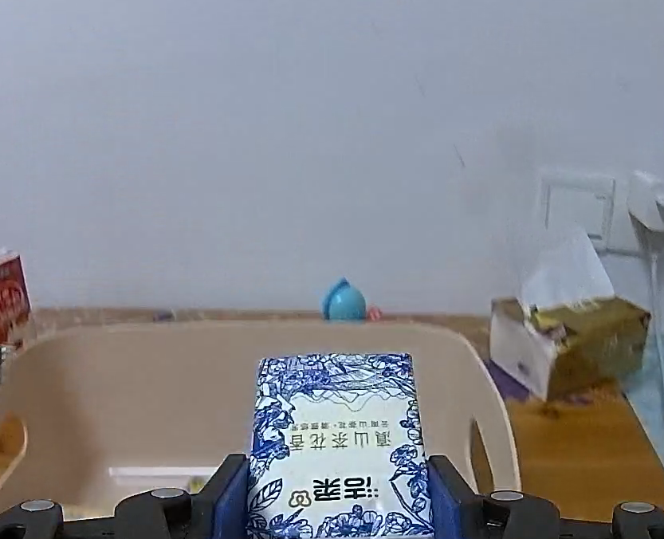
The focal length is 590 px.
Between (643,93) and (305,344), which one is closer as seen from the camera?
(305,344)

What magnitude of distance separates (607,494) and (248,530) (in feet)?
1.15

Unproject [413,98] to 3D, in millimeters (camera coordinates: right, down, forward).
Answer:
(87, -186, 623)

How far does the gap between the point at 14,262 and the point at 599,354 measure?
1.886ft

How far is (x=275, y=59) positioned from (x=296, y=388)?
550 mm

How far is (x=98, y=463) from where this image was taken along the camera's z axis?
0.41m

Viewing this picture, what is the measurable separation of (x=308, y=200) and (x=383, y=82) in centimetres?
15.8

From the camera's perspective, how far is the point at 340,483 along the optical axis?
12.7 cm

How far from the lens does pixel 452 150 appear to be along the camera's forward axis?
2.085 ft

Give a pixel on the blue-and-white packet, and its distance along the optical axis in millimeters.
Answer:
(337, 450), 134 millimeters

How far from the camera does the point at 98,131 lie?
683mm

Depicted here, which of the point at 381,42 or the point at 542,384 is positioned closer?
the point at 542,384

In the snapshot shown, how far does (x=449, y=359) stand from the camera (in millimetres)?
363

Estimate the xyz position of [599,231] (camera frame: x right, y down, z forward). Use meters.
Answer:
(0.305, -0.048, 0.632)

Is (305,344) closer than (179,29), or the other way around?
(305,344)

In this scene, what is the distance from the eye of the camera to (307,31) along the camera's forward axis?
24.19 inches

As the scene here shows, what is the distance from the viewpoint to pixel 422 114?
2.057 feet

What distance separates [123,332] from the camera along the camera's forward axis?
0.39 metres
